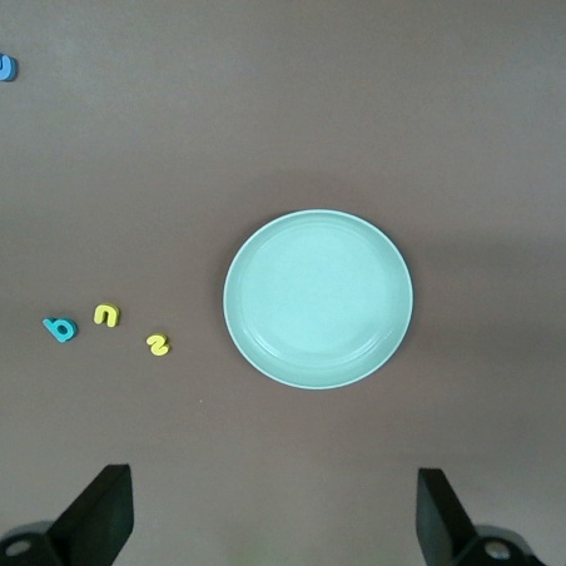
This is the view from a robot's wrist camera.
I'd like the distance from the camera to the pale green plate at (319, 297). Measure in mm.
529
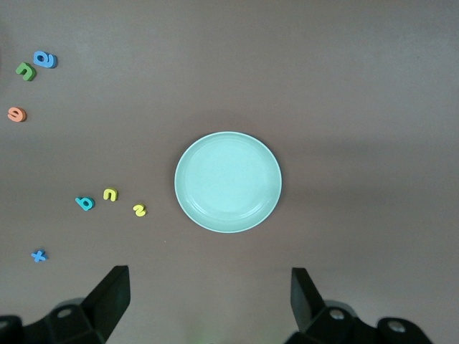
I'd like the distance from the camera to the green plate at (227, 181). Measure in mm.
536
